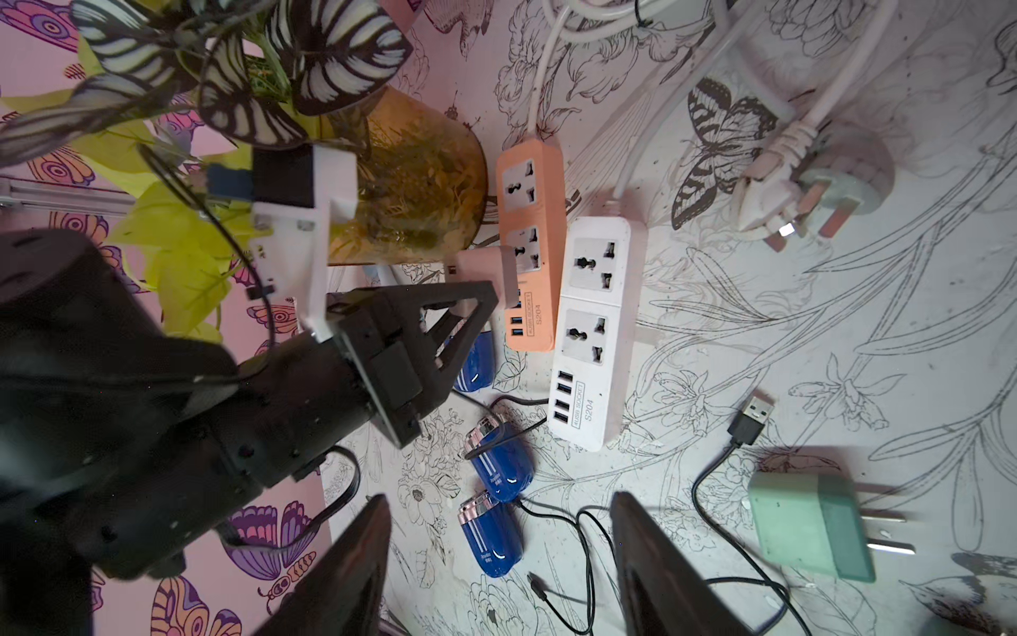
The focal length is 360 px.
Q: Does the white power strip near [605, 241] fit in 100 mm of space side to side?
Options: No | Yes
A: Yes
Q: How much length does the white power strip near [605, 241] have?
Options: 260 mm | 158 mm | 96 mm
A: 158 mm
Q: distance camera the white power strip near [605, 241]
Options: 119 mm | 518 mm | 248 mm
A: 248 mm
